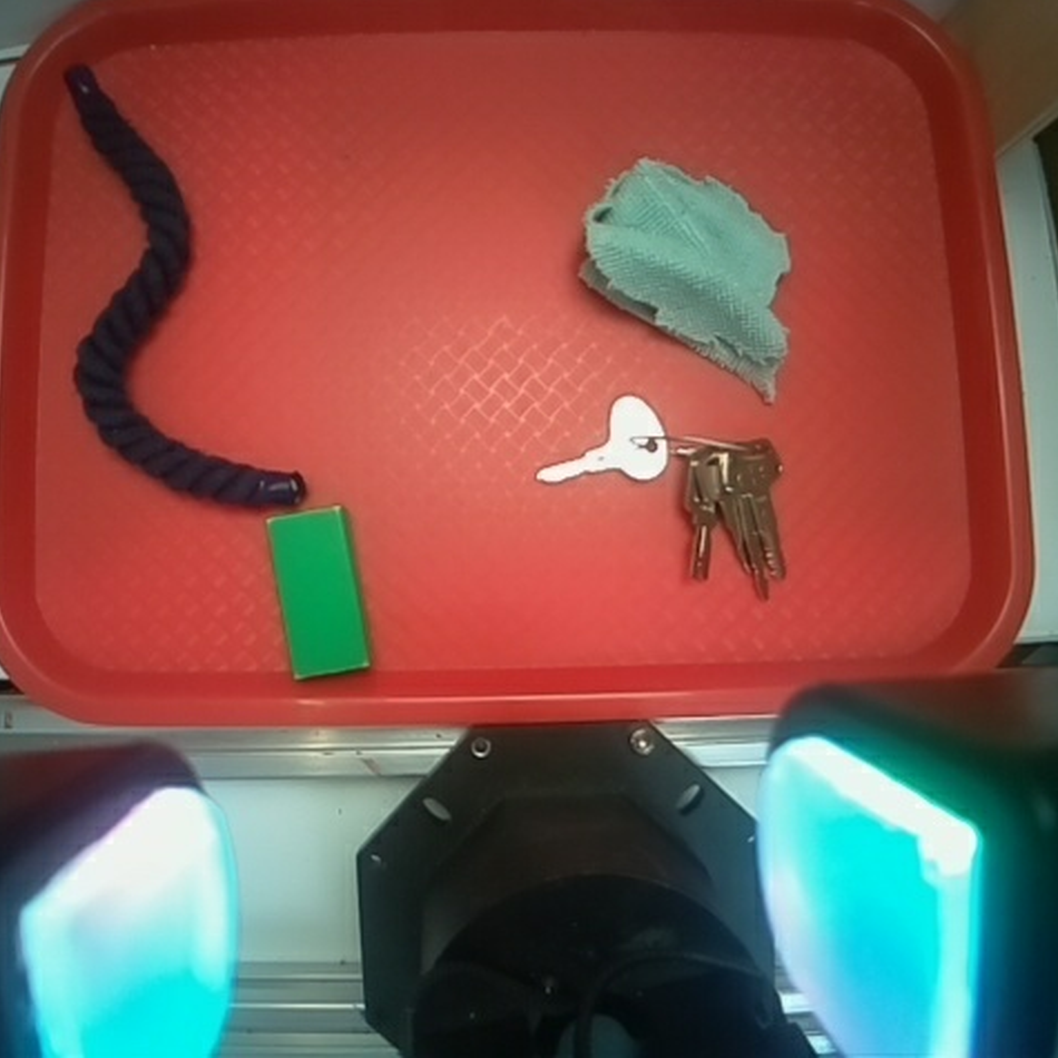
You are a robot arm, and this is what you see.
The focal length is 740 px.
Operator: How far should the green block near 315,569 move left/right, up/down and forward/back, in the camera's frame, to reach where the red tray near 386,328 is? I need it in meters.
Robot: 0.025 right; 0.096 up; 0.014 forward
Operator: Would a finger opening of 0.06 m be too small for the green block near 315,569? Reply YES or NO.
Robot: NO
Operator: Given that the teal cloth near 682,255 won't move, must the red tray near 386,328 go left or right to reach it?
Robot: right
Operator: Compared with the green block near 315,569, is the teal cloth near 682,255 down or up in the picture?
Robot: up
